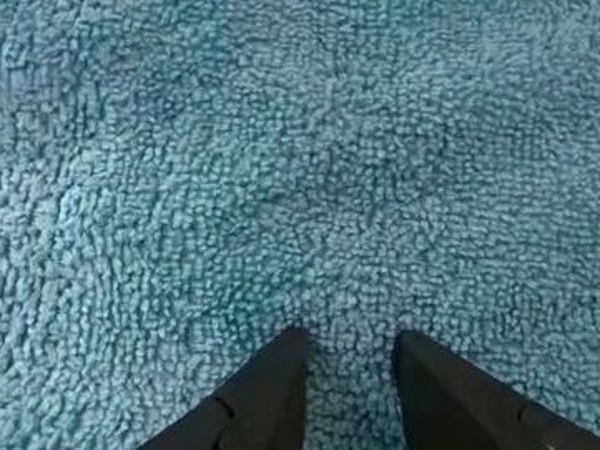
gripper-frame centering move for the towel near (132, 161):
48 millimetres left and 37 millimetres up
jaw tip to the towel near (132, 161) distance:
63 millimetres
